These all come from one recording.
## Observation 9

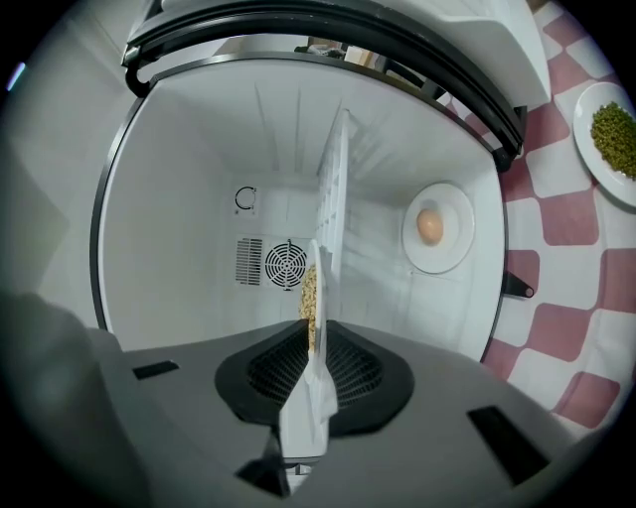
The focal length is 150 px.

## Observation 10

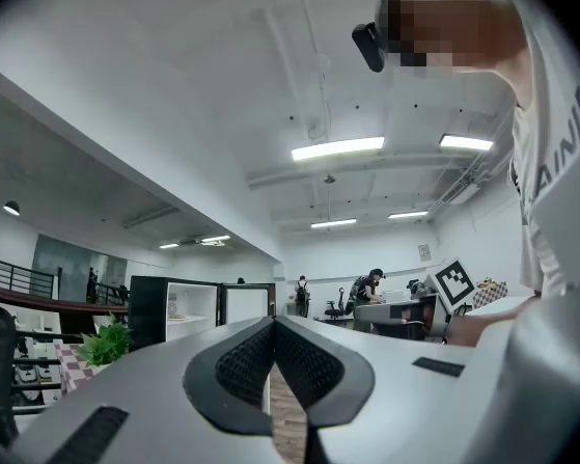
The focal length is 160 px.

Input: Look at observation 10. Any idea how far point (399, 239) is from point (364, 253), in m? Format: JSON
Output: {"estimate_m": 1.443}
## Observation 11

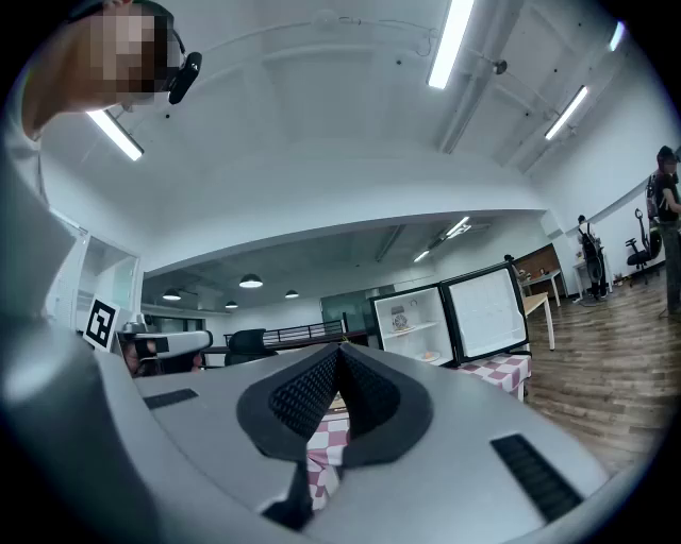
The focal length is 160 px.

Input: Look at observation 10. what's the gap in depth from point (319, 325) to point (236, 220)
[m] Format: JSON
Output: {"estimate_m": 2.637}
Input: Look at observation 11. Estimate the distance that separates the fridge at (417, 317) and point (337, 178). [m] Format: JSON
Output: {"estimate_m": 1.907}
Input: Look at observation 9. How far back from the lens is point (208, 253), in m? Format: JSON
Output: {"estimate_m": 0.222}
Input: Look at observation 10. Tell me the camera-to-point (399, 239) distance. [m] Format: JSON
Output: {"estimate_m": 5.023}
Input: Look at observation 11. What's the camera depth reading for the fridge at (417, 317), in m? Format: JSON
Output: {"estimate_m": 0.973}
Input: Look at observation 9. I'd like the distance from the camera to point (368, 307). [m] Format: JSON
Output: {"estimate_m": 0.307}
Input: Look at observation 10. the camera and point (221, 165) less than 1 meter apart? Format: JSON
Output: {"estimate": false}
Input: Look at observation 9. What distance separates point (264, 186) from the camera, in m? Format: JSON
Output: {"estimate_m": 0.267}
